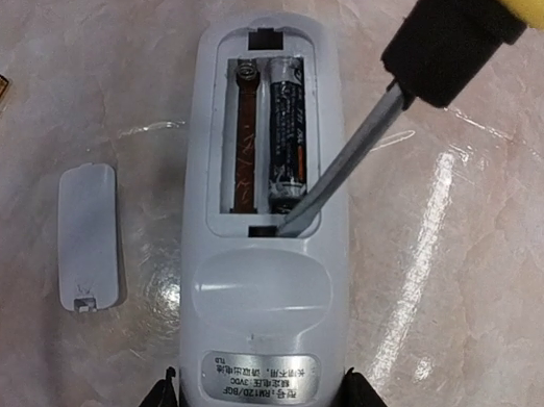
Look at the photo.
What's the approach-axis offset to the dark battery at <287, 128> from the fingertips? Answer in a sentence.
Looking down the gripper's axis, the fingertips are behind the dark battery at <287, 128> by 0.030 m.
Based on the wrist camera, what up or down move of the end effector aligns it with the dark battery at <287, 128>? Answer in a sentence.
Looking through the wrist camera, the vertical separation between the gripper's forward line and the dark battery at <287, 128> is 0.066 m up.
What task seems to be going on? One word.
Disassembly
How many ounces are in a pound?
16 ounces
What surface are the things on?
They are on a shiny, pinkish, marble-like surface.
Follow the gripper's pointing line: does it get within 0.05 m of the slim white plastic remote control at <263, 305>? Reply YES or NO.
YES.
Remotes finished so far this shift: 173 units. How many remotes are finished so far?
173 units have been finished so far this shift.
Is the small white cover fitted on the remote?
No, it's lying beside it.
